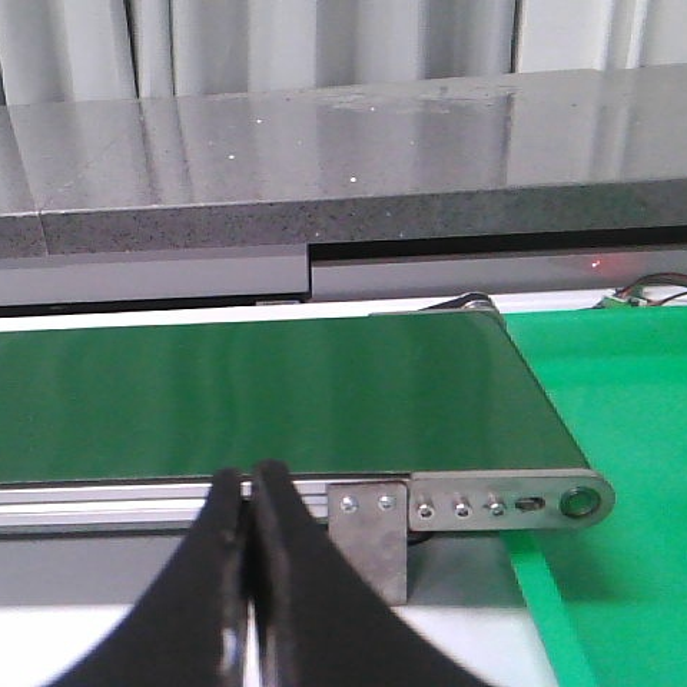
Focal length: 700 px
Give the straight-line distance between the green conveyor belt at column 621, row 372 and the tool tip. (Unit: millimetres) Just the number.
Answer: 430
How far apart sideways are the gripper tips and the metal bracket, and in what direction, in millimetres? Just the number. Positive means right.
Answer: 48
